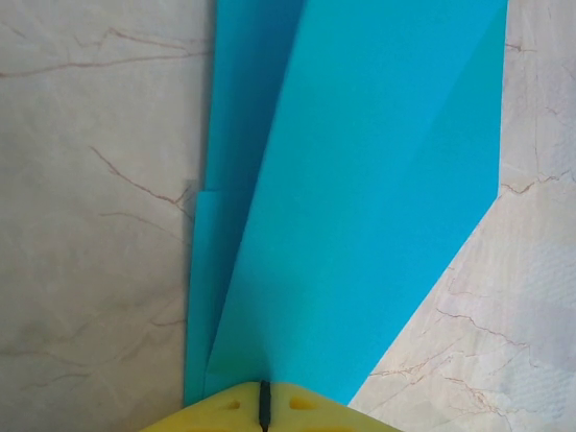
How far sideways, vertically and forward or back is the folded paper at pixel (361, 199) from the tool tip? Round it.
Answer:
Right 0.02 meters, up 0.05 meters, forward 0.01 meters.
